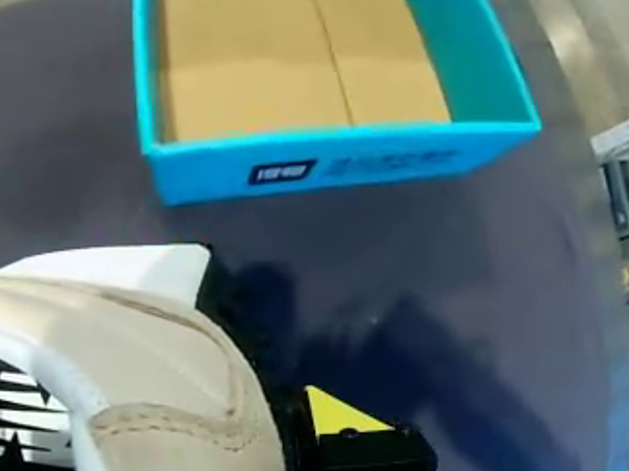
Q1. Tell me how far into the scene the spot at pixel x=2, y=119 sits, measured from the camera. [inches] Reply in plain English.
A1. Relative to the camera, the spot at pixel x=2, y=119 sits at a depth of 14.1 in.

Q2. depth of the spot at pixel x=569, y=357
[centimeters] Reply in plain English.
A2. The z-distance from the camera to the spot at pixel x=569, y=357 is 49.6 cm.

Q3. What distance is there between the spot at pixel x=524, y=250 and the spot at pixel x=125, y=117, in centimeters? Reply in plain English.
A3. The estimated distance from the spot at pixel x=125, y=117 to the spot at pixel x=524, y=250 is 51.8 cm.

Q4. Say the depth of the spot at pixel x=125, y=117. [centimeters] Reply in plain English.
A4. The z-distance from the camera to the spot at pixel x=125, y=117 is 39.8 cm.

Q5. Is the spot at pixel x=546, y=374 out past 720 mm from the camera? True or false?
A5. False.

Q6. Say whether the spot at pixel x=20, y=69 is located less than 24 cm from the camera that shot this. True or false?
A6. False.

